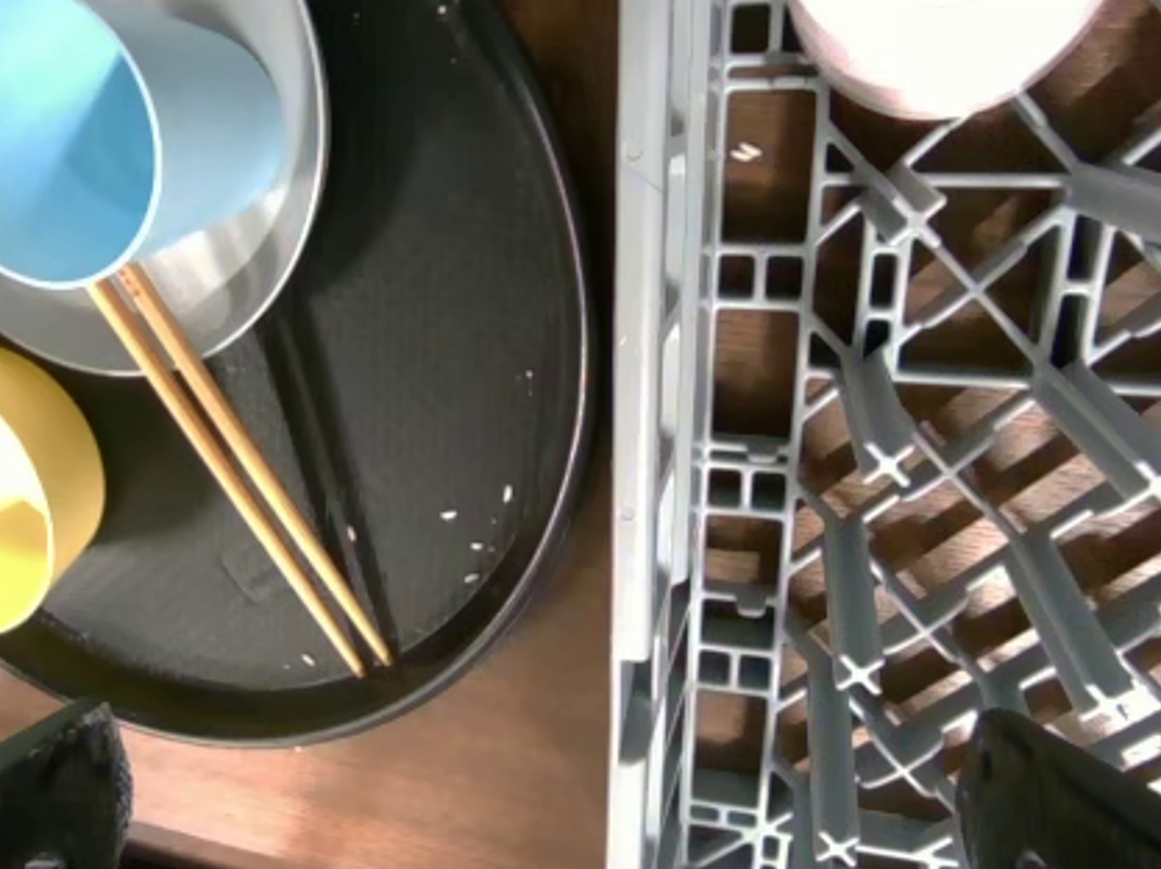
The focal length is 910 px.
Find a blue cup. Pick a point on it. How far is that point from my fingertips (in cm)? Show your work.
Where the fingertips would meet: at (527, 753), depth ≈ 9.5 cm
Blue cup: at (157, 135), depth ≈ 22.0 cm
Forward = object depth - fingertip depth = 22.0 - 9.5 = 12.5 cm
Right of the fingertips ≈ -9.1 cm
Down from the fingertips ≈ -10.5 cm
Distance = √(forward² + right² + down²) = √(12.5² + (-9.1)² + (-10.5)²) = 18.7 cm
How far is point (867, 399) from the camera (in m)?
0.225
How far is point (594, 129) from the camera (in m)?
0.275
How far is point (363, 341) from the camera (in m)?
0.321
